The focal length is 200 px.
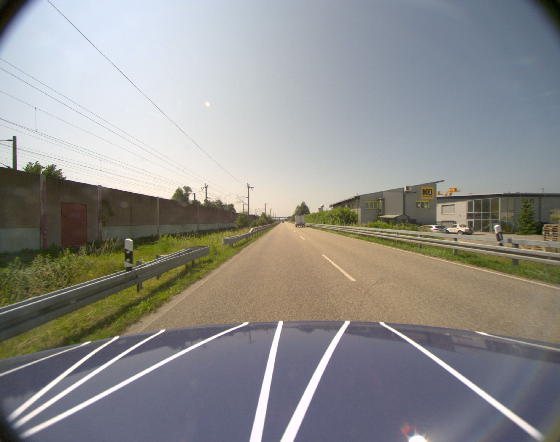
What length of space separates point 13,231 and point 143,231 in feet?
22.1

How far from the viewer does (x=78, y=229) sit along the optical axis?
381 inches

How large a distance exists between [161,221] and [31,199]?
834 centimetres

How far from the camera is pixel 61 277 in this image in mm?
6078

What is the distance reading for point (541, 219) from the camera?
32.5 meters

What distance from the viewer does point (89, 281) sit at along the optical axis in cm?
538

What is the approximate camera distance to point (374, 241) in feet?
44.0

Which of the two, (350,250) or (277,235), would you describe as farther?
(277,235)

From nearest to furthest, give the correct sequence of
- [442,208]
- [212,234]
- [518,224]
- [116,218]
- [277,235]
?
[116,218] < [277,235] < [212,234] < [518,224] < [442,208]

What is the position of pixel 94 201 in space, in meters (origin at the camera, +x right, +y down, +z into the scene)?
(-9.94, -1.15, 10.50)

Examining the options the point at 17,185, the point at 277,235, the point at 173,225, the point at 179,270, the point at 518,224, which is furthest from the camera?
the point at 518,224

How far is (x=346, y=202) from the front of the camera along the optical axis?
3800cm

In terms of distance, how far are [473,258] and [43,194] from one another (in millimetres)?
17821

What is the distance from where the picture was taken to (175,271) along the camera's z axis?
542 cm

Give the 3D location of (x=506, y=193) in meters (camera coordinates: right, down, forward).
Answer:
(36.03, -4.78, 31.39)

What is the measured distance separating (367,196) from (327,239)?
19429mm

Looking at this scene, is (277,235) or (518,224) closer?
(277,235)

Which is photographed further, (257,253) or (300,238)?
(300,238)

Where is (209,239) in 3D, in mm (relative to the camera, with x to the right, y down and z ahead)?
(-6355, 1489, 17477)

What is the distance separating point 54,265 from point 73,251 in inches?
132

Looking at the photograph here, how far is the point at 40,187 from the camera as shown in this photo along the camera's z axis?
8.12 meters

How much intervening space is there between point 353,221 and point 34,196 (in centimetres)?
2584

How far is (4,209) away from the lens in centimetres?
712
